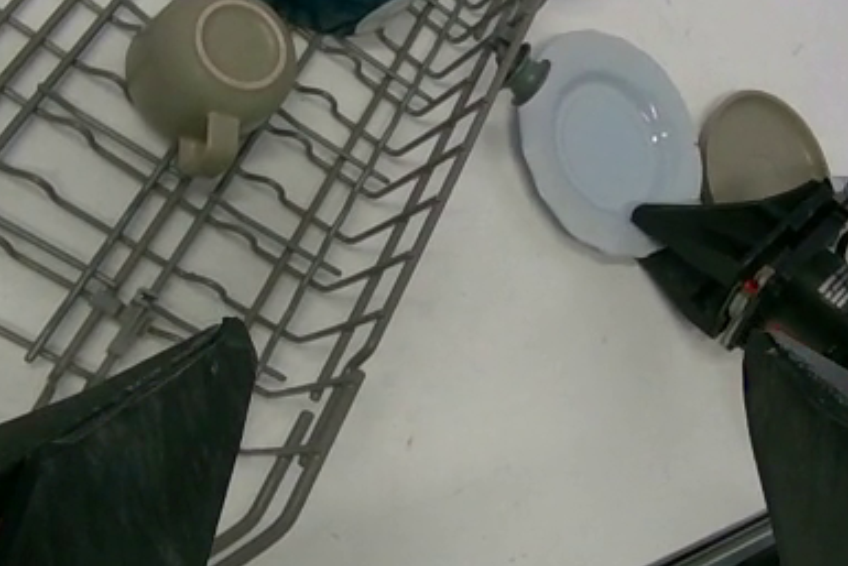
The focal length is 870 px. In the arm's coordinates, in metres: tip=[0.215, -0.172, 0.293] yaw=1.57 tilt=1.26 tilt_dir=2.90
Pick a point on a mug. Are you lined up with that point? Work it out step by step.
Mug: at (212, 64)
Going straight down, the gripper lands at: (123, 433)
Gap right in the picture ≈ -0.001 m
Gap up in the picture ≈ 0.147 m
Picture right, in the arm's axes = (cos(yaw), sin(yaw)) = (cos(1.57), sin(1.57)) = (0.001, 1.000)
Picture up, in the arm's axes = (-sin(yaw), cos(yaw)) = (-1.000, 0.001)
Move = gap right × picture right + gap up × picture up = -0.001 × (0.001, 1.000) + 0.147 × (-1.000, 0.001) = (-0.147, -0.001) m
New position = tip + move = (0.215, -0.172) + (-0.147, -0.001) = (0.068, -0.173) m
Length of the move = √((-0.147)² + (-0.001)²) = 0.147 m
Lined up (within 0.02 m)? 0.147 ≥ 0.02, so no
